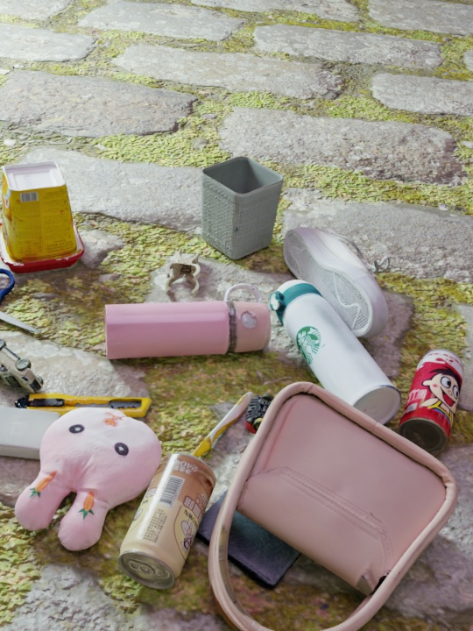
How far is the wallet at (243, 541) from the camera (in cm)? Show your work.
Edges: (205, 512), (285, 573)
True size across the view ≈ 9.8 cm
Size in the image = √((285 - 205)² + (573 - 512)²) = 101 px
Focal length ≈ 800 px
Depth = focal length × true size / size in the image = 800 × 9.8 / 101 = 77.6 cm
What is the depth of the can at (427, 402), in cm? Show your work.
Edges: (447, 350), (420, 447)
True size across the view ≈ 11.3 cm
Size in the image = √((447 - 420)² + (447 - 350)²) = 101 px
Depth = focal length × true size / size in the image = 800 × 11.3 / 101 = 89.5 cm
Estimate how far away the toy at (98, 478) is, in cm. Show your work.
Edges: (131, 417), (67, 549)
True size across the view ≈ 14.6 cm
Size in the image = √((131 - 67)² + (549 - 417)²) = 147 px
Depth = focal length × true size / size in the image = 800 × 14.6 / 147 = 79.5 cm
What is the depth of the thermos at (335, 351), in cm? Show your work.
Edges: (279, 285), (387, 422)
True size across the view ≈ 20.7 cm
Size in the image = √((387 - 279)² + (422 - 285)²) = 174 px
Depth = focal length × true size / size in the image = 800 × 20.7 / 174 = 95.2 cm
